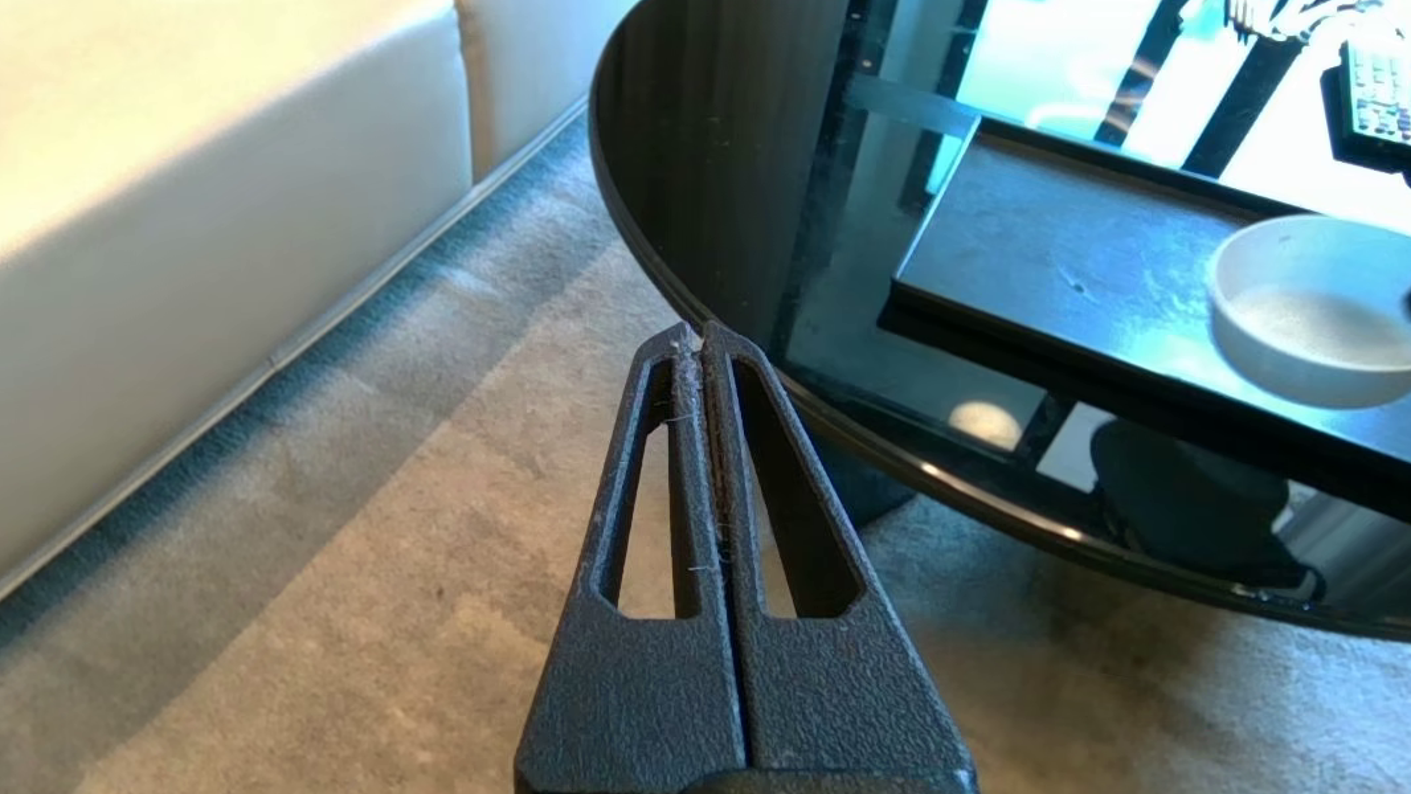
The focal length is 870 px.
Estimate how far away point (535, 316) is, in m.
1.207
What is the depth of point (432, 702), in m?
0.828
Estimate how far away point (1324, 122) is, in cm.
74.6
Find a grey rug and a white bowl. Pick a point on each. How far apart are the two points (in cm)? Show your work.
Grey rug: at (254, 674), depth ≈ 84.2 cm
White bowl: at (1342, 297), depth ≈ 47.8 cm
Difference in the image plane ≈ 82.5 cm
Depth difference = 84.2 - 47.8 = 36.4 cm
Distance = √(difference in the image plane² + depth difference²) = √(82.5² + 36.4²) = 90.2 cm
